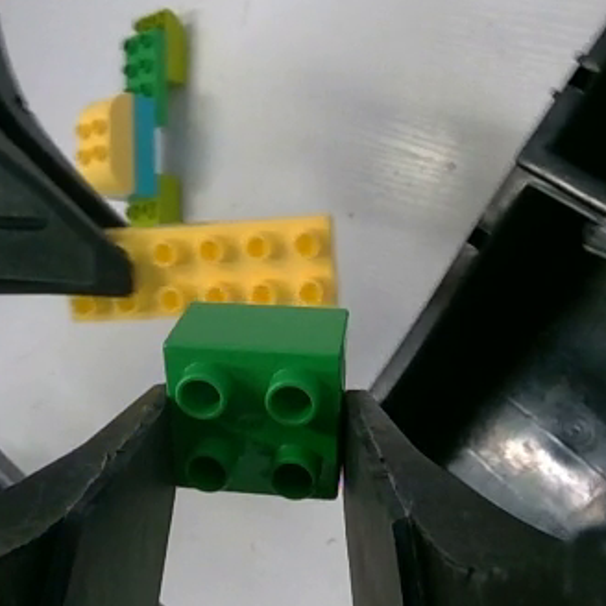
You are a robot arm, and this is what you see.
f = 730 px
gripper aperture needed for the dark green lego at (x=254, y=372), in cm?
3.1

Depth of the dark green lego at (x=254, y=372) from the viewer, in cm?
12.9

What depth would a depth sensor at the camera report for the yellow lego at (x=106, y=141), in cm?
44.4

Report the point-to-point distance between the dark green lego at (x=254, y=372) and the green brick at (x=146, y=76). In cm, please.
39.7

